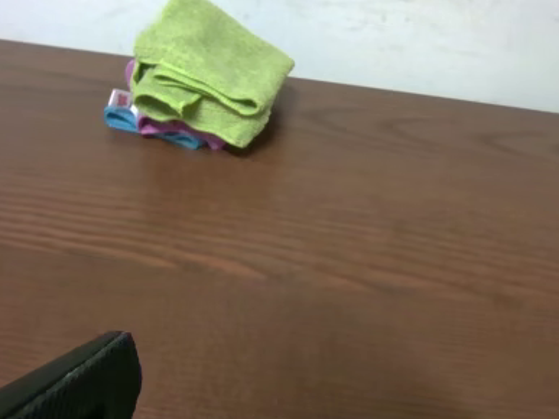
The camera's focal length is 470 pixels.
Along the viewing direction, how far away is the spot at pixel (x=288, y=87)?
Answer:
Approx. 587 mm
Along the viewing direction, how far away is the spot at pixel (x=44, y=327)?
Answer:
Approx. 301 mm
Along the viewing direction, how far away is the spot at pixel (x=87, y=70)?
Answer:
Approx. 595 mm
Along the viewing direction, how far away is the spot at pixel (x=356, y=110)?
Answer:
Approx. 545 mm
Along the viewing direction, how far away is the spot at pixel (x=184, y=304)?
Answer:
Approx. 315 mm
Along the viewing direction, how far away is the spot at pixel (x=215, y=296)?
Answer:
Approx. 321 mm
